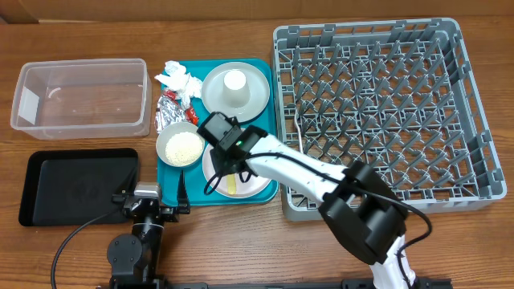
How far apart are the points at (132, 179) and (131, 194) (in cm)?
3.1
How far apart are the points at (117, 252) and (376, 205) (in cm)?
40.7
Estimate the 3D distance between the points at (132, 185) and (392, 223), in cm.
50.5
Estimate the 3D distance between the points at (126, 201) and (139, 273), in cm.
14.5
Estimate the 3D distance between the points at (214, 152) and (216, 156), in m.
0.009
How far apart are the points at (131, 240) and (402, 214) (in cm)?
42.0
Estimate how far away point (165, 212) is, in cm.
68.6
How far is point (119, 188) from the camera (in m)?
0.706
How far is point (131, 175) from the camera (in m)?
0.732
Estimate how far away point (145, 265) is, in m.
0.625
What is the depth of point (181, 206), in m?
0.712
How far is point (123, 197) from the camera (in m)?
0.692
